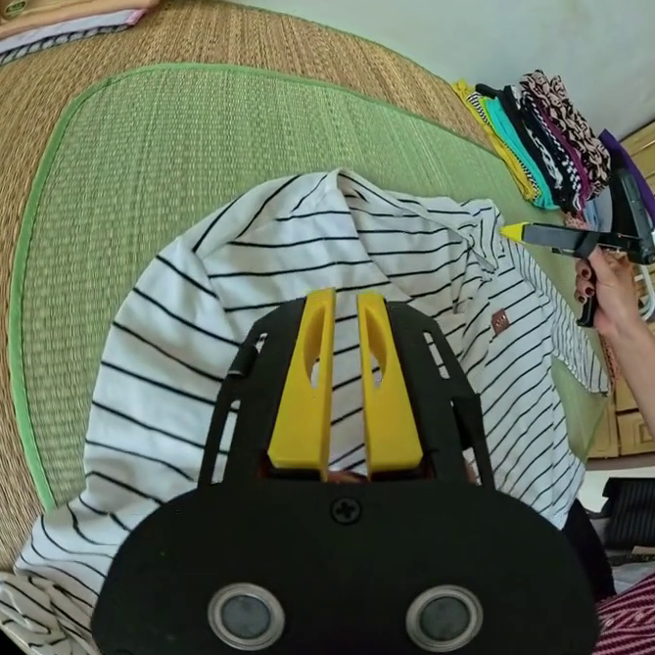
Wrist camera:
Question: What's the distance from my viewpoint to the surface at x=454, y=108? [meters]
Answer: Roughly 0.468 m from the viewpoint.

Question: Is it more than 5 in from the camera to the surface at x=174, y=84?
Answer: yes

